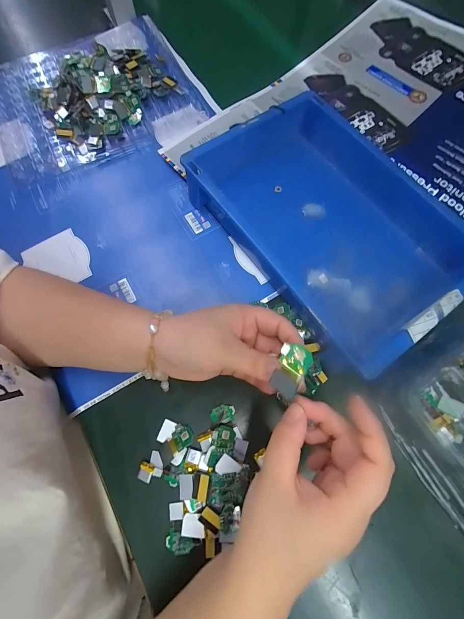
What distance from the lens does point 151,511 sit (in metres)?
0.300

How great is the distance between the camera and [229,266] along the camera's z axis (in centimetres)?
35.6

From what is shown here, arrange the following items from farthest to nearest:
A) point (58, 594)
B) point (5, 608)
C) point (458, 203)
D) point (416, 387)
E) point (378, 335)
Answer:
point (458, 203) → point (378, 335) → point (416, 387) → point (58, 594) → point (5, 608)

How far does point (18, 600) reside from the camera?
17.2 centimetres

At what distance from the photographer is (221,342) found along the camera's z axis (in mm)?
240

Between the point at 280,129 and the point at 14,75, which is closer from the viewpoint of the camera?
the point at 280,129

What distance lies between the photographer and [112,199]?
39.8cm

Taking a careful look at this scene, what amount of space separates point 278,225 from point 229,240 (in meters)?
0.068

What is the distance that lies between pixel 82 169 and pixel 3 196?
0.471 feet

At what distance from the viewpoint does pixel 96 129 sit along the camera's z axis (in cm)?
38.9

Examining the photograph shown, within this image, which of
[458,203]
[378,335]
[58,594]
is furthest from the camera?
[458,203]

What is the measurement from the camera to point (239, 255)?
1.183ft

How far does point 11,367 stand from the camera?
23.3cm

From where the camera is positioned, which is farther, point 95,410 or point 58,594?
point 95,410

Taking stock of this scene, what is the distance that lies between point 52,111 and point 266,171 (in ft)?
1.118

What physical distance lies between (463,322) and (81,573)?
0.403m

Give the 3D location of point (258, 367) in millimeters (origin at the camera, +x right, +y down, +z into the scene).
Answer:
(21, 45, 238)

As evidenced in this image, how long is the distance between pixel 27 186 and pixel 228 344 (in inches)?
14.60

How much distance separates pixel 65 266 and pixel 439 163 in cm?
54.9

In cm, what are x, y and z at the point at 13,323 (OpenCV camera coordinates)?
(-19.8, 1.1, 25.3)

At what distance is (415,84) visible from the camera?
0.471 metres

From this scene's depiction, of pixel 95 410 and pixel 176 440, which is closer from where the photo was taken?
pixel 176 440

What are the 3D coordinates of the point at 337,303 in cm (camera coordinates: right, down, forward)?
(12.0, -0.9, 33.9)
